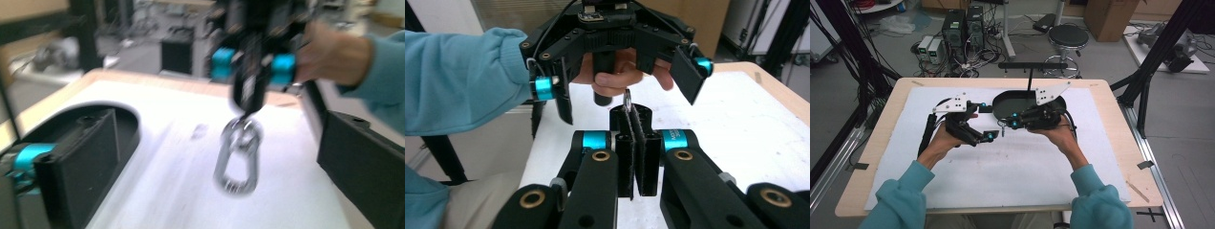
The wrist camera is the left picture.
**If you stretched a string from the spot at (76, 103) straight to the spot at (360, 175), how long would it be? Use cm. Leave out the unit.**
52.3

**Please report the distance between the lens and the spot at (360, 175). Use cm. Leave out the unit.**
7.9

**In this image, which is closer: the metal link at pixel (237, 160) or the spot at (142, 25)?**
metal link at pixel (237, 160)

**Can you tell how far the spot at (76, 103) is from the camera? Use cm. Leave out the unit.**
48.9

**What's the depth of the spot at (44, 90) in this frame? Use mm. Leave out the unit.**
1857

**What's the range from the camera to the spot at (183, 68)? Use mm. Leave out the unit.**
2116

